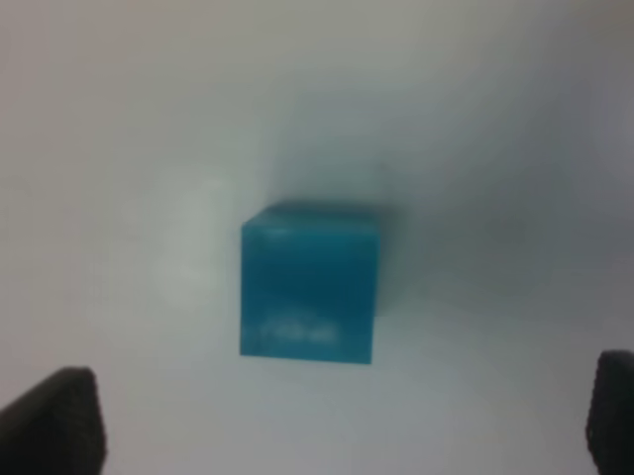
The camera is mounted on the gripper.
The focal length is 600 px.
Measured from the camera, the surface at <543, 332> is 217 mm away.
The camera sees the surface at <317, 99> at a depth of 209 mm.
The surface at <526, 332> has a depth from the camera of 217 mm.
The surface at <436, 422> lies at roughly 223 mm from the camera.
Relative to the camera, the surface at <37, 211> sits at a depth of 217 mm.
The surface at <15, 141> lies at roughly 214 mm from the camera.
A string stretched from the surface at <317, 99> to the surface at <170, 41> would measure 54 mm.
